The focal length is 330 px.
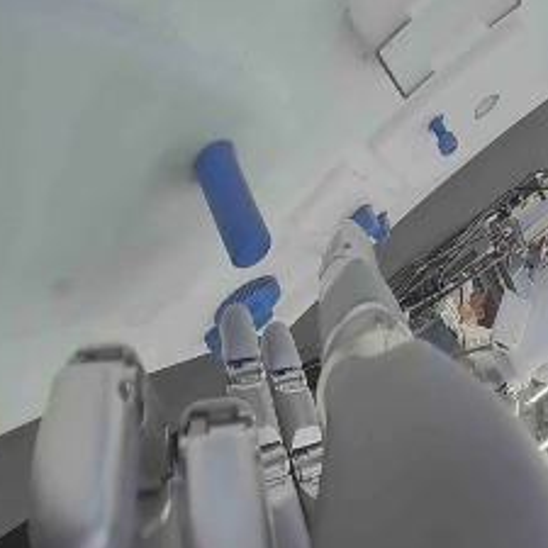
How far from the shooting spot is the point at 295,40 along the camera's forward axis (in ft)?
0.389

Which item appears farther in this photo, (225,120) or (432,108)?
(432,108)

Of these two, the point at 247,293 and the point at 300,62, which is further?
the point at 247,293

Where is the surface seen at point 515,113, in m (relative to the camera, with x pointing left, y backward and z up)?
(-0.203, -0.240, 0.133)

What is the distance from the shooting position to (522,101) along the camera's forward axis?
0.224 meters

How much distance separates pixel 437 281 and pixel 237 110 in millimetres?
700

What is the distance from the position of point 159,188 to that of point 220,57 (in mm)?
53

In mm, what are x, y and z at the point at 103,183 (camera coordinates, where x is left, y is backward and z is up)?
(66, -125, 30)

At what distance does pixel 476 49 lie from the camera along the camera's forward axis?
0.153 metres

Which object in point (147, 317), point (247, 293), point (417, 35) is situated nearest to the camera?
point (417, 35)

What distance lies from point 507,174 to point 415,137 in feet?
1.097

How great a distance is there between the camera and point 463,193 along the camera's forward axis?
393mm

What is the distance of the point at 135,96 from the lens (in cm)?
10.6

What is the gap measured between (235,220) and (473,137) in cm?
23.4

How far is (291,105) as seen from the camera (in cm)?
14.5

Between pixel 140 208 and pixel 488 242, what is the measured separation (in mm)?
724

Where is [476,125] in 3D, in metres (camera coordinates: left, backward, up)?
(-0.150, -0.226, 0.105)

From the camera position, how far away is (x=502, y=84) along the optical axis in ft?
0.616

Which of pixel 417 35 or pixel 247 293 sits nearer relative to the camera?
pixel 417 35

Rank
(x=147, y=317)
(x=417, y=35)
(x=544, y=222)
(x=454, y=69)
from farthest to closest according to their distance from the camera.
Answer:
(x=544, y=222) > (x=147, y=317) > (x=454, y=69) > (x=417, y=35)

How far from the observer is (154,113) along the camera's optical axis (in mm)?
116

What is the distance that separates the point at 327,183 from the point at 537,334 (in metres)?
0.285

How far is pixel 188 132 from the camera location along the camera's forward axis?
0.429ft
